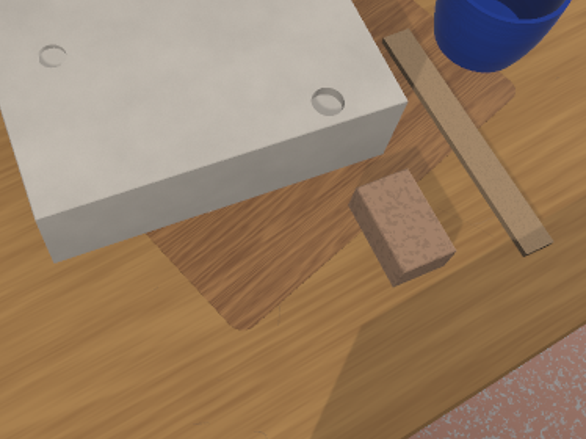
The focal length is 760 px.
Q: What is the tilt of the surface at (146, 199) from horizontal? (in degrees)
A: 90
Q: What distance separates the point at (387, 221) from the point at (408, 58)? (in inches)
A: 5.3
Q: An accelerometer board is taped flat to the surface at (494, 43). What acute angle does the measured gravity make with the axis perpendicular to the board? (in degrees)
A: 86
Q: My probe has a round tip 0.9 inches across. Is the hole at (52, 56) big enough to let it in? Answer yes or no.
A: No
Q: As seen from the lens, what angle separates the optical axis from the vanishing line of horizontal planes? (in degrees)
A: 65
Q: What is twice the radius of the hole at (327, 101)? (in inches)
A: 0.7
